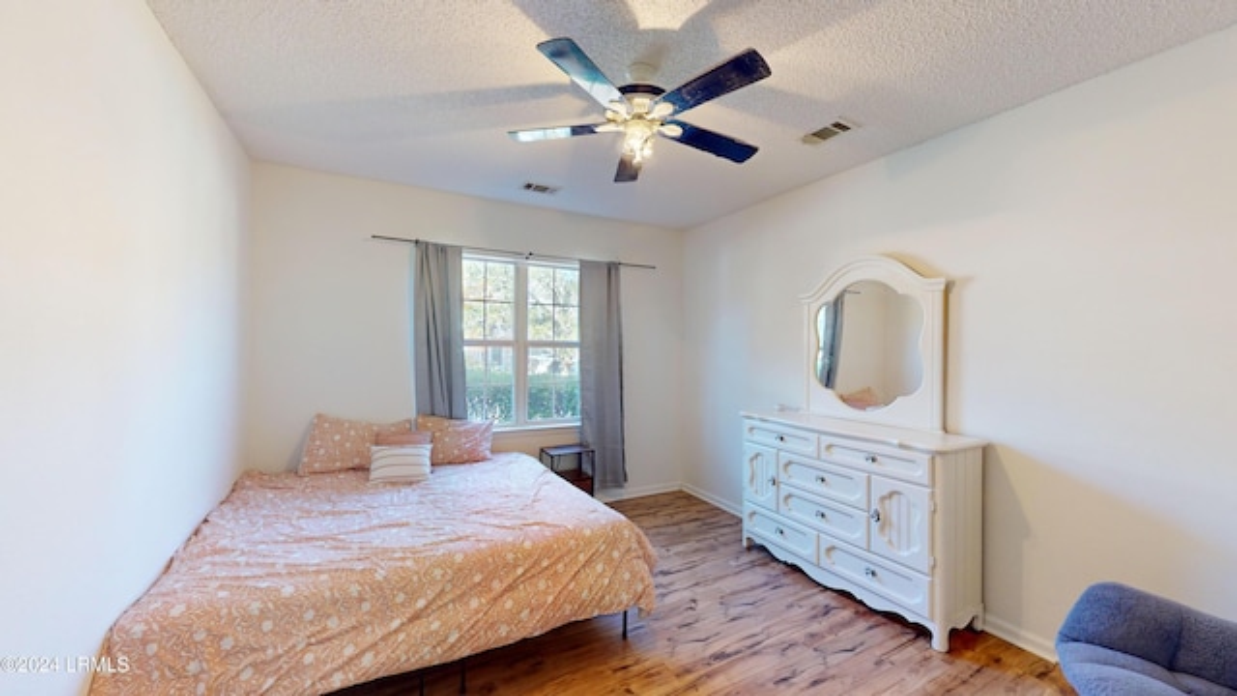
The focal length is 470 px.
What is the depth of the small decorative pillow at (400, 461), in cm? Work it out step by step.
Edges: (369, 464), (431, 464)
Actual size ≈ 38.5 cm
Size in pixels = 431 - 369 = 62 px
Distance from the camera = focal length * actual size / size in pixels = 470 * 38.5 / 62 = 291.9 cm
